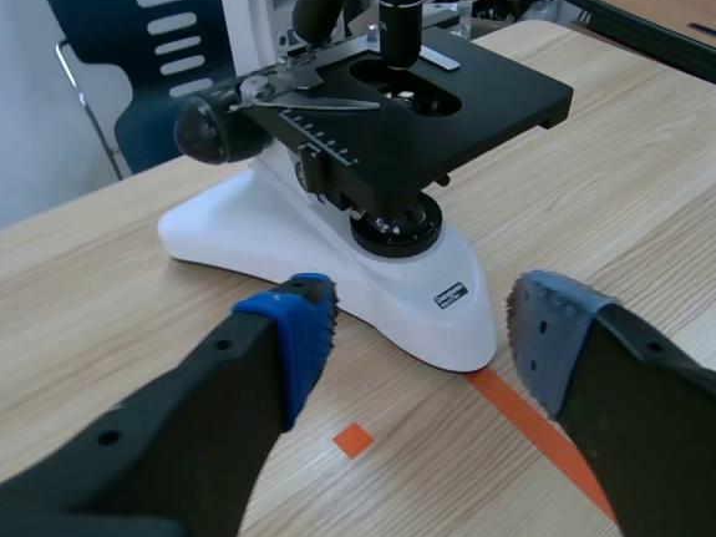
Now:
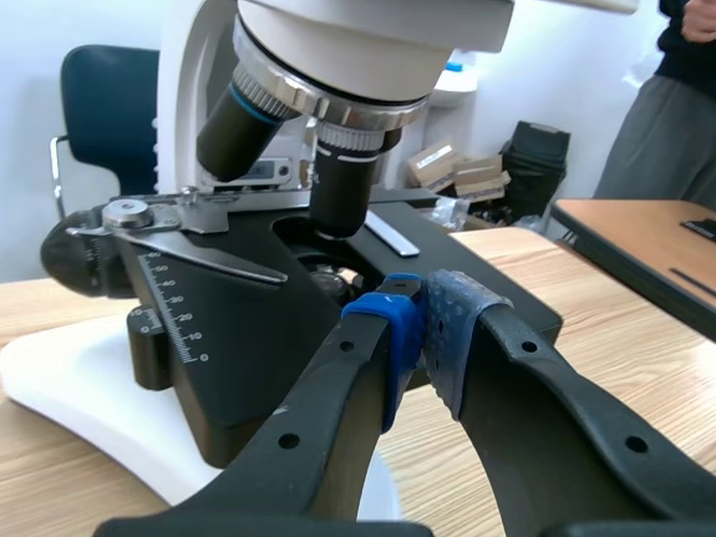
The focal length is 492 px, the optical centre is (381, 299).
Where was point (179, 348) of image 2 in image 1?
[339, 159]
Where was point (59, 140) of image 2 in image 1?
[61, 45]
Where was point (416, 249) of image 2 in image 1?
[457, 63]
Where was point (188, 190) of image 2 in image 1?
[282, 59]
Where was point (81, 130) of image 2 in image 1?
[76, 29]
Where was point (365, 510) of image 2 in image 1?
[455, 262]
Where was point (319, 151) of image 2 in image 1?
[382, 4]
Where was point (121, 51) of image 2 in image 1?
out of view
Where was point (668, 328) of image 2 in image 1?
[684, 86]
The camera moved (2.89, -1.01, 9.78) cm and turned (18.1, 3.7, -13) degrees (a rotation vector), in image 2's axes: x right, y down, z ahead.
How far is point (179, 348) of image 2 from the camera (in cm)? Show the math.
Same point in image 1: (339, 159)
Lens distortion: small
With the camera's turn undone = (339, 159) rotated by (-18.1, -3.7, 13) degrees = (323, 307)
Shift in x = 323 − 179 = 144 px
Pixels from centre = 323 − 381 = -58 px
Depth = (focal length × move right − pixels from centre × move ahead) ÷ shift = (492 × 2.89 − (-58) × 9.78) ÷ 144 = (1421.88 − (-567.24)) ÷ 144 = 1989.12 ÷ 144 = 13.8 cm
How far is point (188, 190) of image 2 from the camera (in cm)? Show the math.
Same point in image 1: (282, 59)
Lens distortion: small
With the camera's turn undone = (282, 59) rotated by (-18.1, -3.7, 13) degrees = (295, 210)
Shift in x = 295 − 188 = 107 px
Pixels from centre = 295 − 381 = -86 px
Depth = (focal length × move right − pixels from centre × move ahead) ÷ shift = (492 × 2.89 − (-86) × 9.78) ÷ 107 = (1421.88 − (-841.08)) ÷ 107 = 2262.96 ÷ 107 = 21.1 cm
